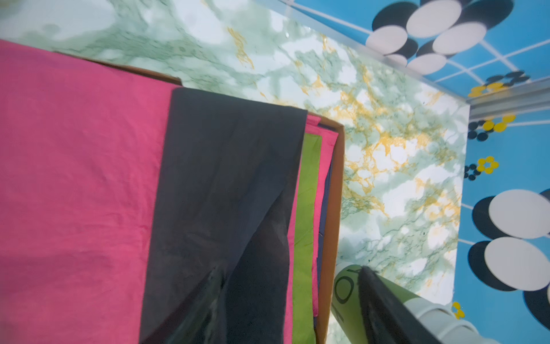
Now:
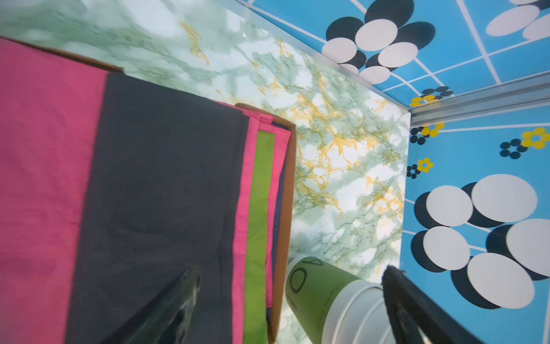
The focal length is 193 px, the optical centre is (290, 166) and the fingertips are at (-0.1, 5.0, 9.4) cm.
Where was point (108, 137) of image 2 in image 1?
[170, 146]
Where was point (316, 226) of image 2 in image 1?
[360, 232]
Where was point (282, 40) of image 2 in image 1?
[325, 36]
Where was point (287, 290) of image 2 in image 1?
[333, 300]
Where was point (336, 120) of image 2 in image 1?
[382, 118]
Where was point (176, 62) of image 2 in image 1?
[223, 68]
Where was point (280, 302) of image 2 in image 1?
[327, 312]
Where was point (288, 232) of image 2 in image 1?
[335, 239]
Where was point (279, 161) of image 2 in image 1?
[325, 164]
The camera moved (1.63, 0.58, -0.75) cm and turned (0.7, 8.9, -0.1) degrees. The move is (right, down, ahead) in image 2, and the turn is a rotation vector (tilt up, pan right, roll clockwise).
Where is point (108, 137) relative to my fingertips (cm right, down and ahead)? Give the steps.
Same point in image 1: (170, 146)
Lens distortion: small
Without the rotation = (170, 146) rotated by (-0.7, -8.9, 0.1) degrees = (124, 146)
Parallax in x = 124 - 108 = 16 px
Pixels from centre = 124 - 290 = -166 px
Depth = (focal length × move right - pixels from centre × move ahead) / parallax = (193 × 1.63 - (-166) × (-0.75)) / 16 = (314.59 - 124.5) / 16 = 190.09 / 16 = 11.9 cm
Right of the camera ≈ -11.4 cm
Down from the camera ≈ -1.7 cm
Offset = (right, down, depth) - fingertips = (-11.4, -1.7, 11.9) - (-0.1, 5.0, 9.4) = (-11.3, -6.7, 2.5) cm
Between the fingers? no
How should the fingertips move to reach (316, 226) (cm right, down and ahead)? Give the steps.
Same point in image 1: (360, 232)
Lens distortion: small
Without the rotation = (360, 232) rotated by (-0.7, -8.9, 0.1) degrees = (328, 232)
Parallax in x = 328 - 316 = 12 px
Pixels from centre = 328 - 290 = 38 px
Depth = (focal length × move right - pixels from centre × move ahead) / parallax = (193 × 1.63 - 38 × (-0.75)) / 12 = (314.59 - (-28.5)) / 12 = 343.09 / 12 = 28.6 cm
Right of the camera ≈ 3.9 cm
Down from the camera ≈ 8.4 cm
Offset = (right, down, depth) - fingertips = (3.9, 8.4, 28.6) - (-0.1, 5.0, 9.4) = (4.0, 3.4, 19.2) cm
Between the fingers? no
